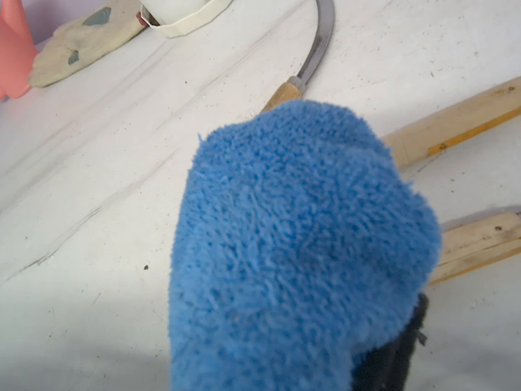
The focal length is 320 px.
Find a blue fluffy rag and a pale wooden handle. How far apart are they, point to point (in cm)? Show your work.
Blue fluffy rag: pixel (307, 248), depth ~ 6.1 cm
Pale wooden handle: pixel (460, 121), depth ~ 19.1 cm
Difference across the image ~ 13.1 cm
Depth difference = 19.1 - 6.1 = 13.0 cm
Total distance = sqrt(difference across the image**2 + depth difference**2) = sqrt(13.1**2 + 13.0**2) = 18.5 cm
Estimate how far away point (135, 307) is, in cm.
26.4
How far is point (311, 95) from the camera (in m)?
0.27
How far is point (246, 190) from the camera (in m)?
0.07
